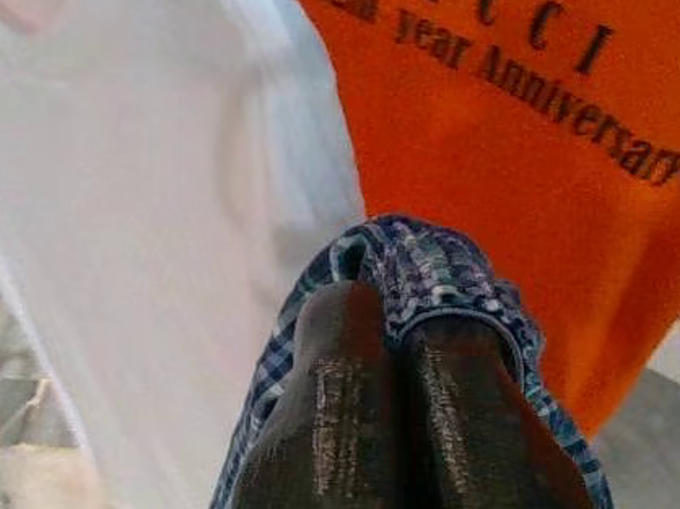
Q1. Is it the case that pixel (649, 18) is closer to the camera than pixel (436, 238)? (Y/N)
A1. N.

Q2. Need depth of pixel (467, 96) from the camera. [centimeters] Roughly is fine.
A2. 35 cm.

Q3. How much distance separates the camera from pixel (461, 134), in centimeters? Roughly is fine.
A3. 36 cm.

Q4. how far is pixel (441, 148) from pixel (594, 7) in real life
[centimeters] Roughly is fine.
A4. 11 cm.

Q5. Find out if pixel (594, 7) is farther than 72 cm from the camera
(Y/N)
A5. N.

